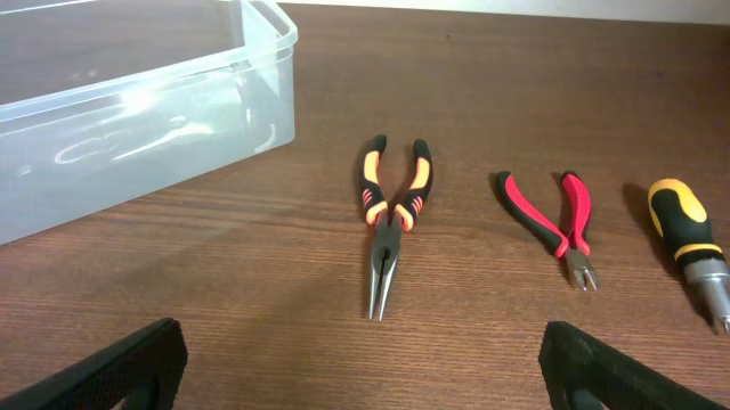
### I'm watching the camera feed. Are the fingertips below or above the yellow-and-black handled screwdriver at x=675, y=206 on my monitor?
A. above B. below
B. below

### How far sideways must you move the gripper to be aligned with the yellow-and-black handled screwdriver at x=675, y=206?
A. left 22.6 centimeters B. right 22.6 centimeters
B. right 22.6 centimeters

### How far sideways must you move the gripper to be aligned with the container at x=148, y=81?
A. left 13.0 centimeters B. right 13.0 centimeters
A. left 13.0 centimeters

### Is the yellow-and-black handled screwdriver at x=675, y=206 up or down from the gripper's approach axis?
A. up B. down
B. down

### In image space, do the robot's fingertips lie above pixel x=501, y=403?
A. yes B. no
A. yes

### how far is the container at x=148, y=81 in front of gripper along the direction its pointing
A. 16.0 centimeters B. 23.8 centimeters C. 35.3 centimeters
A. 16.0 centimeters

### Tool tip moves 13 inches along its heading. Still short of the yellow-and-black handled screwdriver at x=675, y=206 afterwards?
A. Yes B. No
B. No

